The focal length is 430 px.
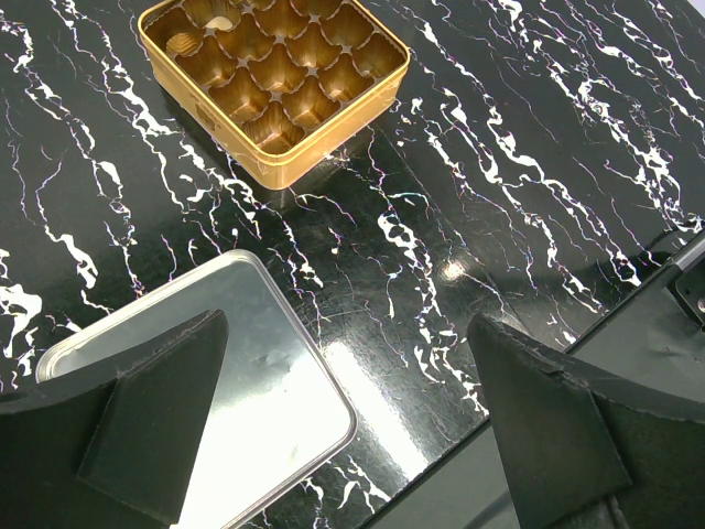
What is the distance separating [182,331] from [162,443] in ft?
0.099

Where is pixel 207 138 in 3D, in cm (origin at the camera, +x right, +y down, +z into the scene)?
(-13.7, -12.2, 40.1)

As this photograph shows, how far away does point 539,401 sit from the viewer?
99mm

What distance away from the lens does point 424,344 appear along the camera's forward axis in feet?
1.247

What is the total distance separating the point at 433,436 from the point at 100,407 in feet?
1.071

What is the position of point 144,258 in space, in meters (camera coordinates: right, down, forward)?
(-0.176, -0.008, 0.359)

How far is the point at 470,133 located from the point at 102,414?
1.473 feet

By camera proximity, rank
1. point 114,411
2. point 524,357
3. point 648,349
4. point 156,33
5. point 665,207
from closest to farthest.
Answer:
point 114,411, point 524,357, point 156,33, point 648,349, point 665,207

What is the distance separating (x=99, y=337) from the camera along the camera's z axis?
1.094 ft

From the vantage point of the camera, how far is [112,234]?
0.360 metres

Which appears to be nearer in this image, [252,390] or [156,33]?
[252,390]

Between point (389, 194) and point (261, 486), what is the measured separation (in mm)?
276

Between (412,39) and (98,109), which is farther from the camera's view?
(412,39)

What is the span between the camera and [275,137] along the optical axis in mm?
398

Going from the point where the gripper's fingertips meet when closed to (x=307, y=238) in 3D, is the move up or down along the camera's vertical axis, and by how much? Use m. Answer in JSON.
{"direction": "up", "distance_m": 0.046}

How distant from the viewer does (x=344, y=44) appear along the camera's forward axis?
0.433 meters

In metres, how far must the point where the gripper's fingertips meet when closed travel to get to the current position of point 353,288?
0.234

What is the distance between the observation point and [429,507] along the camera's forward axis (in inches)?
13.29

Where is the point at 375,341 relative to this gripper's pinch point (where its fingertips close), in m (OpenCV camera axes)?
(0.020, 0.044, 0.224)

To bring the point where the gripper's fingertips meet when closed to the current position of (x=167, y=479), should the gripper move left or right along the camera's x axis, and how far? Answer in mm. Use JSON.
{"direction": "left", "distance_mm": 43}

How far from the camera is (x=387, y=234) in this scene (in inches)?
15.91

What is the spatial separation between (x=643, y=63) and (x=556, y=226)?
0.282 m

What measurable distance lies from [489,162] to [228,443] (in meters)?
0.363

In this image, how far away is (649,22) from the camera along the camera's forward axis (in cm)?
55.9

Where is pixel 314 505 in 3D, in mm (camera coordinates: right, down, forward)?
(-31, 182, 328)

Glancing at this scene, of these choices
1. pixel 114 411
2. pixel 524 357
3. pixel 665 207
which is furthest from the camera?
pixel 665 207
